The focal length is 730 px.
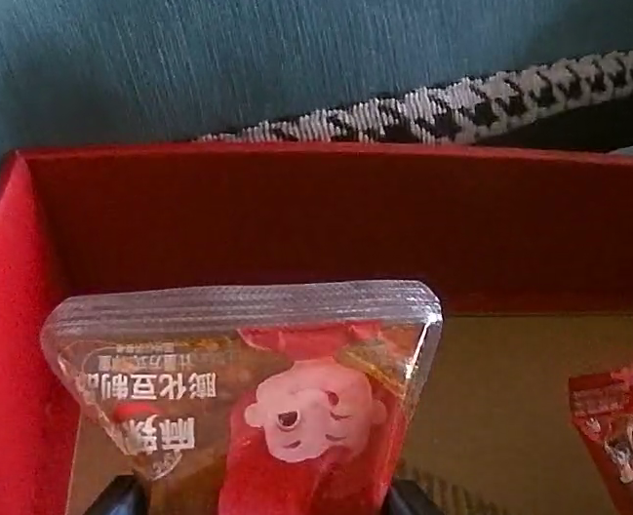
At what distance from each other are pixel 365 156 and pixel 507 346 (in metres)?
0.090

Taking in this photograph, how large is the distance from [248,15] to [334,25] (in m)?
0.028

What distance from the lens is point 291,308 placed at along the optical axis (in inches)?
5.81

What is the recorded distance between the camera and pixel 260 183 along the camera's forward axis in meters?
0.226

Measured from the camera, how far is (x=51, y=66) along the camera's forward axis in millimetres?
197

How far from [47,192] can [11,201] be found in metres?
0.017

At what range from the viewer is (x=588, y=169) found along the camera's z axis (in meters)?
0.229

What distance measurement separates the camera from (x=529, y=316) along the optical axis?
26.6 centimetres

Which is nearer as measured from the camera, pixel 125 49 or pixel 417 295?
pixel 417 295

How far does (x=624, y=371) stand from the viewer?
188mm

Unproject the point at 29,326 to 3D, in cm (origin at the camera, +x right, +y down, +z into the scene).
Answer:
(-8.9, 2.1, 21.4)

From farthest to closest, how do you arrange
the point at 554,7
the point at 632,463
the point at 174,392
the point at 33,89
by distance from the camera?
the point at 554,7 > the point at 33,89 > the point at 632,463 > the point at 174,392

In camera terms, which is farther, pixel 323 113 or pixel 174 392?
pixel 323 113

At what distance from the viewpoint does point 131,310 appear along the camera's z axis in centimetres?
14.5

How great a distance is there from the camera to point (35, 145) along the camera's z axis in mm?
211

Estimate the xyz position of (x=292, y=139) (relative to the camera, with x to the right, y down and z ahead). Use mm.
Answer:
(-8, -38, 231)

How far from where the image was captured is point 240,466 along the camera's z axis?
0.134m

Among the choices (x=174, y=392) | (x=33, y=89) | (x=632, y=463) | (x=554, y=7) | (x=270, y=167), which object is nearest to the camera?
(x=174, y=392)

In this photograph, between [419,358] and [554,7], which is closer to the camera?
[419,358]

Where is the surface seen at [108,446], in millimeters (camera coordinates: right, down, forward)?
(-67, 61, 224)

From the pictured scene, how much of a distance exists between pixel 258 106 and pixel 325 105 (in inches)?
0.84

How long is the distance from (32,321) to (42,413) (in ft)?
0.097

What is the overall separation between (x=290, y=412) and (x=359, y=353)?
0.061 ft
